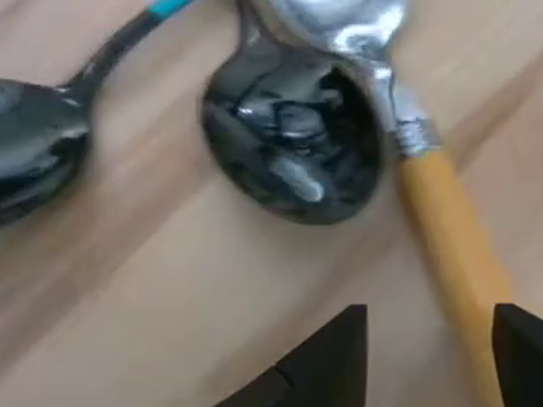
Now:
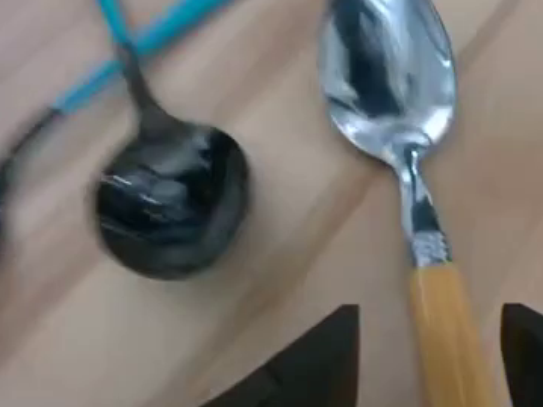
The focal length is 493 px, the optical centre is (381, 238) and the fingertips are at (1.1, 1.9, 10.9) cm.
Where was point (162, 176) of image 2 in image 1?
[293, 102]
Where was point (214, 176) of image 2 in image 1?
[345, 112]
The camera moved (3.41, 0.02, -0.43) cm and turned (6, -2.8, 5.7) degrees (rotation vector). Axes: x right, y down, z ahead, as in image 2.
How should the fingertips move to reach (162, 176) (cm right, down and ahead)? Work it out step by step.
Same point in image 1: (293, 102)
Lens distortion: small
Without the rotation = (293, 102) rotated by (-6, 2.8, -5.7) degrees = (309, 165)
Shift in x = 309 - 162 = 147 px
Pixels from centre = 309 - 381 = -72 px
Depth = (focal length × move right - pixels from centre × move ahead) / shift = (493 × 3.41 - (-72) × (-0.43)) / 147 = (1681.13 - 30.96) / 147 = 1650.17 / 147 = 11.2 cm
Right of the camera = (x - centre x) × depth / focal length = (162 - 381) × 11.2 / 493 = -5.0 cm
Down from the camera = (y - centre y) × depth / focal length = (176 - 238) × 11.2 / 493 = -1.4 cm
From the fingertips = (right, down, depth) - fingertips = (-5.0, -1.4, 11.2) - (1.1, 1.9, 10.9) = (-6.1, -3.3, 0.3) cm
Between the fingers? no
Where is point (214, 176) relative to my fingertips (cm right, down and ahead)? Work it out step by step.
Same point in image 1: (345, 112)
Lens distortion: small
Without the rotation = (345, 112) rotated by (-6, 2.8, -5.7) degrees = (360, 169)
Shift in x = 360 - 214 = 146 px
Pixels from centre = 360 - 381 = -21 px
Depth = (focal length × move right - pixels from centre × move ahead) / shift = (493 × 3.41 - (-21) × (-0.43)) / 146 = (1681.13 - 9.03) / 146 = 1672.1 / 146 = 11.5 cm
Right of the camera = (x - centre x) × depth / focal length = (214 - 381) × 11.5 / 493 = -3.9 cm
Down from the camera = (y - centre y) × depth / focal length = (176 - 238) × 11.5 / 493 = -1.4 cm
From the fingertips = (right, down, depth) - fingertips = (-3.9, -1.4, 11.5) - (1.1, 1.9, 10.9) = (-5.0, -3.3, 0.6) cm
Between the fingers? no
